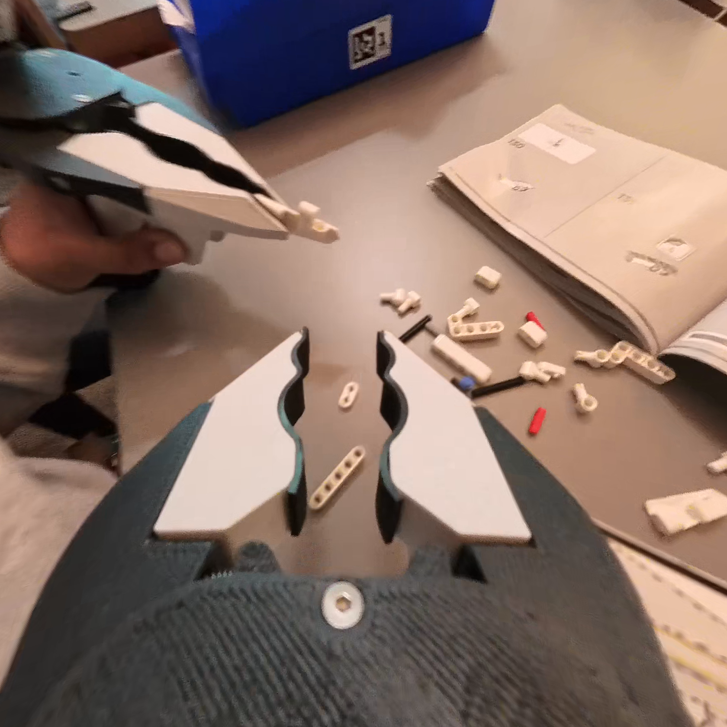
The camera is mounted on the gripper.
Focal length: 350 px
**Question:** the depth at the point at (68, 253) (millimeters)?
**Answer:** 184 mm

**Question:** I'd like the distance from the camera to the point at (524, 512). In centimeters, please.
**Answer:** 6.9 cm

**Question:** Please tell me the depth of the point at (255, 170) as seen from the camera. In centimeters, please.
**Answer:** 30.0 cm

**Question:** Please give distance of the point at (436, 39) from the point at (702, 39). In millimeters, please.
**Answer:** 232 mm

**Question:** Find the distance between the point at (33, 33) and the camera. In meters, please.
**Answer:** 1.042 m

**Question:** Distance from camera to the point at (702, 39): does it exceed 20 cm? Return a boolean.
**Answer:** true

